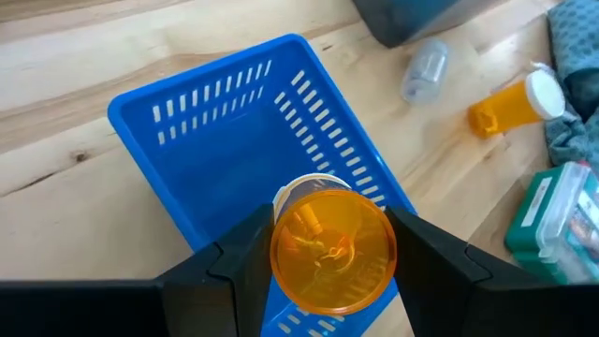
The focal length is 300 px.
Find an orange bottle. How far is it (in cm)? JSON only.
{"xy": [332, 248], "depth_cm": 9.2}
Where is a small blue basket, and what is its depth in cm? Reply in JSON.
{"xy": [234, 140], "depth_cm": 20.4}
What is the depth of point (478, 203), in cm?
29.0
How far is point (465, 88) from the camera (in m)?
0.329
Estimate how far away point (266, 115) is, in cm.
21.2
